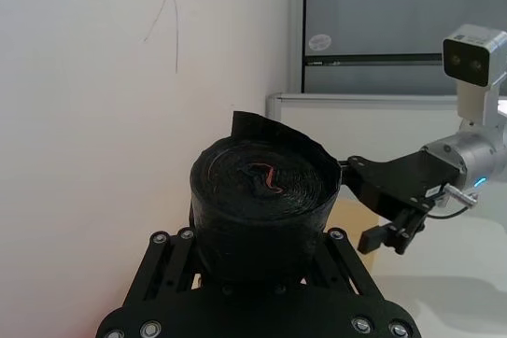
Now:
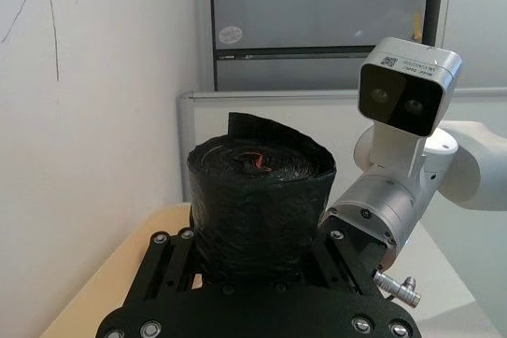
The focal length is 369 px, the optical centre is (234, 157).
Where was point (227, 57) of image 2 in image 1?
[315, 63]
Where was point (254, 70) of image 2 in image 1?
[341, 76]
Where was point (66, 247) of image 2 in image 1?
[172, 208]
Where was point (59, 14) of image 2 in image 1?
[181, 22]
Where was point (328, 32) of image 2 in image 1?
[419, 39]
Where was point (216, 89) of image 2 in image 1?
[303, 91]
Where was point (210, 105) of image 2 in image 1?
[297, 106]
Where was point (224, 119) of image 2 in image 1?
[309, 119]
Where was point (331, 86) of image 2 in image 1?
[420, 93]
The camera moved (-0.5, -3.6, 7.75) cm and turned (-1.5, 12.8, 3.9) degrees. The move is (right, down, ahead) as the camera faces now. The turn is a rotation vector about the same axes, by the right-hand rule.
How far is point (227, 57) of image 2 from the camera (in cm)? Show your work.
Same point in image 1: (315, 63)
Lens distortion: small
With the camera's turn undone = (315, 63) rotated by (1.5, -12.8, -3.9) degrees = (225, 52)
Shift in y = 52 - 57 = -5 px, too small to triangulate
Depth: about 109.0 cm
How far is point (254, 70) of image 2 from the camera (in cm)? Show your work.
Same point in image 1: (341, 76)
Lens distortion: small
With the camera's turn undone = (341, 76) rotated by (1.5, -12.8, -3.9) degrees = (250, 65)
Shift in y = 65 - 70 = -5 px, too small to triangulate
Depth: about 109.8 cm
